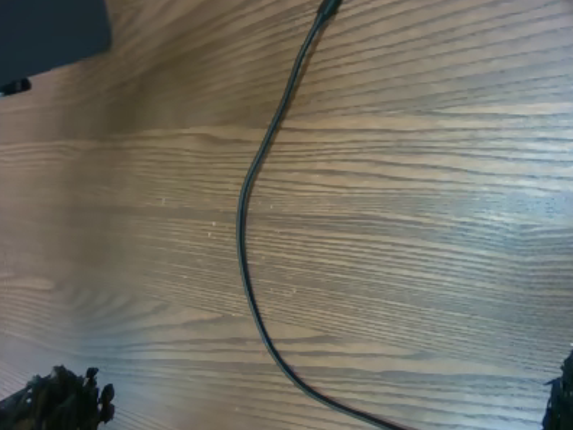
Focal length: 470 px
[request] Ranking the spot at (319, 148) and the spot at (71, 84) by distance from the camera, which comes out farther?
A) the spot at (71, 84) B) the spot at (319, 148)
[reply] A)
[request] Camera distance of the spot at (321, 180)?
A) 75 cm B) 160 cm C) 35 cm
[reply] C)
[request] Find the depth of the spot at (314, 362).
A) 60 cm B) 100 cm C) 167 cm D) 36 cm
[reply] D)
[request] What's the depth to the spot at (502, 183)?
A) 28 cm B) 13 cm
[reply] A)
[request] Is it the case that the spot at (97, 117) is closer to the camera than the spot at (252, 164)?
A) No B) Yes
[reply] A)
